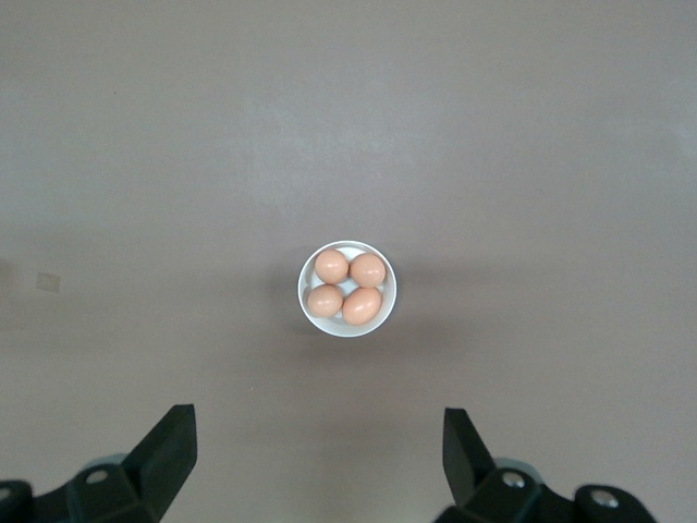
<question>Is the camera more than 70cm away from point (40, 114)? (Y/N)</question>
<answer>N.</answer>
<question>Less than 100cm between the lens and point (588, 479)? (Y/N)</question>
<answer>Y.</answer>
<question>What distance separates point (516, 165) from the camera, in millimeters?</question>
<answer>536mm.</answer>
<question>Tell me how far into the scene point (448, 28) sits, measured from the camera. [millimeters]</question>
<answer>511mm.</answer>
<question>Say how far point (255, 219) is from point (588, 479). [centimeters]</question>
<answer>59.5cm.</answer>
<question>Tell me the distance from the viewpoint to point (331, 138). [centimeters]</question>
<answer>52.8cm.</answer>
